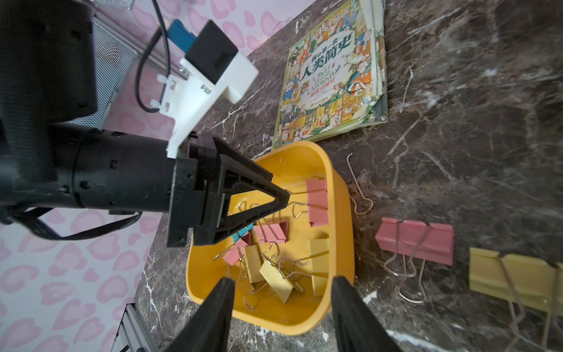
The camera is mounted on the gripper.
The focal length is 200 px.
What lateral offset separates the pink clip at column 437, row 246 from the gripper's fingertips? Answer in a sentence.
The lateral move that lines the hand up with the pink clip at column 437, row 246 is 115 millimeters to the right.
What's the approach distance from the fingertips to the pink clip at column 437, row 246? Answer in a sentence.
The approach depth from the fingertips to the pink clip at column 437, row 246 is about 46 millimeters.
